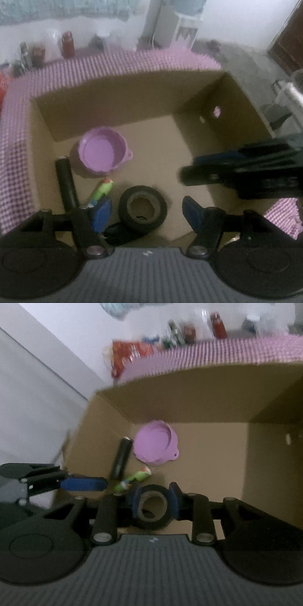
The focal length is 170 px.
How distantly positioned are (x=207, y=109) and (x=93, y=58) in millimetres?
307

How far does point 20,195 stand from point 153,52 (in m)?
0.46

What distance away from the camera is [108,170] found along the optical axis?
0.24 meters

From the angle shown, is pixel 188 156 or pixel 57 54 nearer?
pixel 188 156

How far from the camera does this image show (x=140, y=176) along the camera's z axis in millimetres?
269

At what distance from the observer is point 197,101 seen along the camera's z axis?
32.5 cm

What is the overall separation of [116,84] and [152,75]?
0.168ft

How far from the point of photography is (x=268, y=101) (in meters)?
1.40

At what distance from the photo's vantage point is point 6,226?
0.18 metres

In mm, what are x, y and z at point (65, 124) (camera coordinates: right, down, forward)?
(-128, -41, 236)

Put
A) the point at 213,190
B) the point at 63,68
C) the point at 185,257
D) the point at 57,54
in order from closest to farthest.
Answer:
the point at 185,257 < the point at 213,190 < the point at 63,68 < the point at 57,54

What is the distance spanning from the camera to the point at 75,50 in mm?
1093

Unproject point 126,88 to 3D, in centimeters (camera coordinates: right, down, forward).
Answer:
(-3.3, -8.7, 22.8)

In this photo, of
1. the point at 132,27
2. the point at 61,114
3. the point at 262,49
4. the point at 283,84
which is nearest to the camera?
the point at 61,114

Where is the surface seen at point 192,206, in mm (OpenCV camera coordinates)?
(29, 38, 115)

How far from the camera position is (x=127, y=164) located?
272mm

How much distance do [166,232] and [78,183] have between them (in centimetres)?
15.1

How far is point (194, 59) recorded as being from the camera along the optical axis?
0.45m

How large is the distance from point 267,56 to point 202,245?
331.3 cm

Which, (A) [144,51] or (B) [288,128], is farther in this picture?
(B) [288,128]

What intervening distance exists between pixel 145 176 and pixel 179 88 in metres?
0.15

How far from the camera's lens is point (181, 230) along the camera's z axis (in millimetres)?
242

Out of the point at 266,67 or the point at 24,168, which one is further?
the point at 266,67
